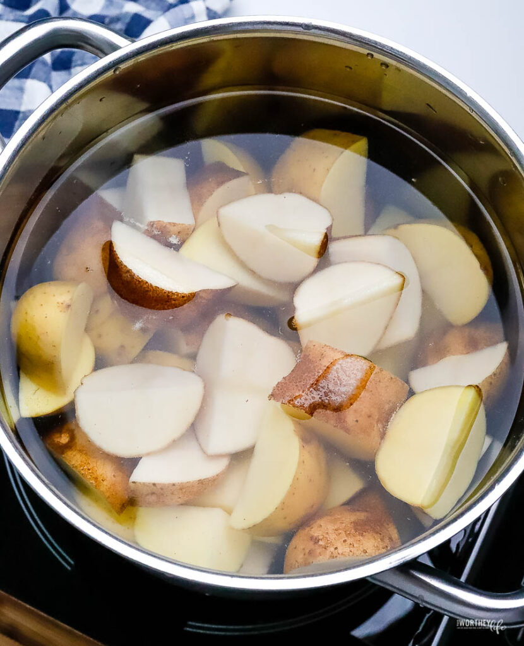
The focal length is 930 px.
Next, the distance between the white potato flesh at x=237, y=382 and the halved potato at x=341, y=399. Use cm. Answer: 4.5
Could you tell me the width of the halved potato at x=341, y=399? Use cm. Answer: 4.7
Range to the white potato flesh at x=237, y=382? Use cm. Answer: 40.1
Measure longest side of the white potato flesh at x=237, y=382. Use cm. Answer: 5.8
